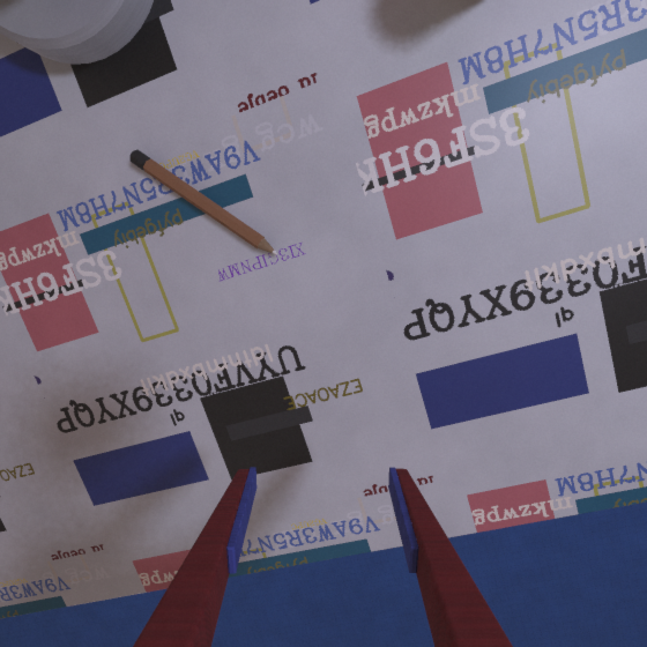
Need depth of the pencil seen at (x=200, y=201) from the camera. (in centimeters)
20.3

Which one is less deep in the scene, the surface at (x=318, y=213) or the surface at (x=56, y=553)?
surface at (x=318, y=213)

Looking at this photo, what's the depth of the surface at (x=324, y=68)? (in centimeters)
19.0

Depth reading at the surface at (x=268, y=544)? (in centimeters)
25.0

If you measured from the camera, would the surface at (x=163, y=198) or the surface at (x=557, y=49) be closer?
surface at (x=557, y=49)

